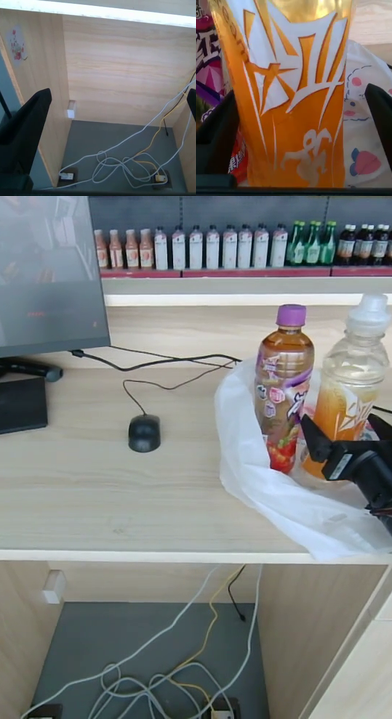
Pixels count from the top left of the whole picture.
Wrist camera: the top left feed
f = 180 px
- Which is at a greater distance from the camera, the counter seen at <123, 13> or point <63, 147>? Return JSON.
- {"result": "point <63, 147>"}
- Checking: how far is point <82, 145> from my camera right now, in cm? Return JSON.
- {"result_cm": 115.7}
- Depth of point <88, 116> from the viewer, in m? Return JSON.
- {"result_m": 1.238}
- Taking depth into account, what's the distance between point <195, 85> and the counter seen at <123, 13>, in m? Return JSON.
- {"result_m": 0.866}
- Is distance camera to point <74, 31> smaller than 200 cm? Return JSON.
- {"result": true}
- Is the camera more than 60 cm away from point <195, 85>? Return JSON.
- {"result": true}
